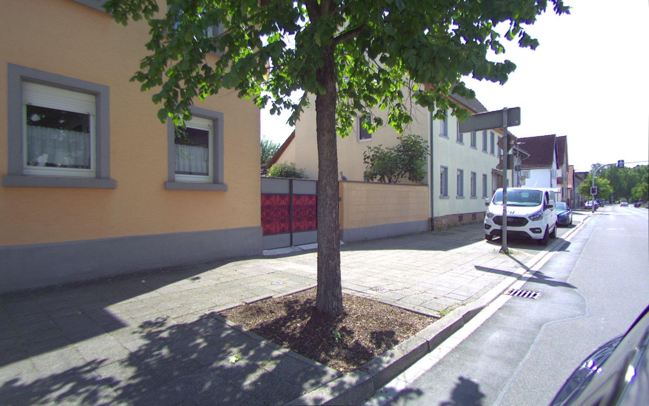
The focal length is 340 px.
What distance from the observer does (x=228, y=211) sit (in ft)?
24.7

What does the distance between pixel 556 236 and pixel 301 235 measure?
435 inches

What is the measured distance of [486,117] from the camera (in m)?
9.93

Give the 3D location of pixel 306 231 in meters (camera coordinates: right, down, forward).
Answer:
(-0.39, 0.90, 9.62)

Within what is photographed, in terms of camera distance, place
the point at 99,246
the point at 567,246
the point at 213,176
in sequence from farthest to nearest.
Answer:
1. the point at 567,246
2. the point at 213,176
3. the point at 99,246

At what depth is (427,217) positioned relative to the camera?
15.3 metres

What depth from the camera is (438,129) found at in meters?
16.3

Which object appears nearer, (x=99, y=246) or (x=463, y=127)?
(x=99, y=246)

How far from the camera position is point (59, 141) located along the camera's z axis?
534 centimetres

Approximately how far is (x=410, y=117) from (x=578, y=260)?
758 cm

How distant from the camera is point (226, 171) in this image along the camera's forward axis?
24.6 feet

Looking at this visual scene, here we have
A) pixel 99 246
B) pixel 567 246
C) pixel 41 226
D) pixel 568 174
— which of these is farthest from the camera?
pixel 568 174

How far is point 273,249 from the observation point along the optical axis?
866 cm

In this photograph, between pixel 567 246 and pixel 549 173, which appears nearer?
pixel 567 246

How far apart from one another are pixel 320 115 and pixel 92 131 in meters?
4.13

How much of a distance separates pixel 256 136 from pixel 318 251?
10.6ft

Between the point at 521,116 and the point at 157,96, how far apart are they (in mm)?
9419

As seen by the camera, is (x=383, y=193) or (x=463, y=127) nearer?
(x=463, y=127)

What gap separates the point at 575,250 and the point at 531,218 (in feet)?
4.92

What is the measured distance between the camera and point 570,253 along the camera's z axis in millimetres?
9656

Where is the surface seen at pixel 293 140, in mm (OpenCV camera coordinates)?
(-1806, -3851, 23104)

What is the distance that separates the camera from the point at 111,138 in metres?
5.67

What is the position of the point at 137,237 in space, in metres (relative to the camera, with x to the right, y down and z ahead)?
(-3.26, 0.66, 5.98)
